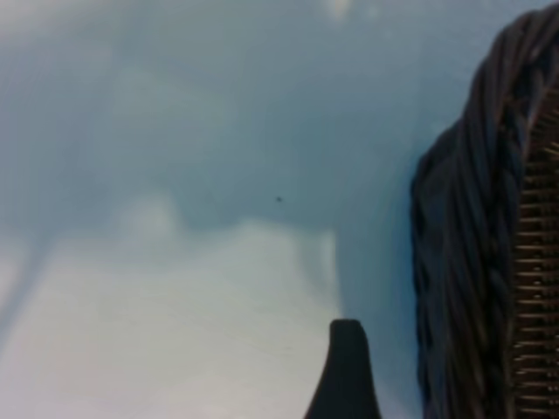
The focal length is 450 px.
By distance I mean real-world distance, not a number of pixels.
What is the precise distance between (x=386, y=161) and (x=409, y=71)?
0.125 feet

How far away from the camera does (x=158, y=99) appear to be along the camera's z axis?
0.563 ft

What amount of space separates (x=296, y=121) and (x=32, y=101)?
0.097 m

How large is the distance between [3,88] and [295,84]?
0.349 feet

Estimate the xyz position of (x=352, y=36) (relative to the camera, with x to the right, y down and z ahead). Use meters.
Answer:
(0.027, -0.065, 0.182)

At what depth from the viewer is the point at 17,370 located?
16.5cm

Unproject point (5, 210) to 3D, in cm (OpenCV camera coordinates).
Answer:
(-10.1, 0.5, 16.4)

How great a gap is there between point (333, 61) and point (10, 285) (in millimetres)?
147

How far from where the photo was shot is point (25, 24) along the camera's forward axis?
0.165 m

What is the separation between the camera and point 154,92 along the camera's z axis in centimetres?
17.1

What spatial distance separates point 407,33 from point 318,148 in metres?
0.060

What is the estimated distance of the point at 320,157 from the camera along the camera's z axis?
0.591 feet

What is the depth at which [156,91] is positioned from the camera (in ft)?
0.563

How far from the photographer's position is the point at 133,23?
170 mm

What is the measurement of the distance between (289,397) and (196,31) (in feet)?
0.482

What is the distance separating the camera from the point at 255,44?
0.177 m

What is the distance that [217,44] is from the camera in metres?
0.175

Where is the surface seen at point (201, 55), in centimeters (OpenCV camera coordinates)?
(-3.2, -5.5, 17.4)
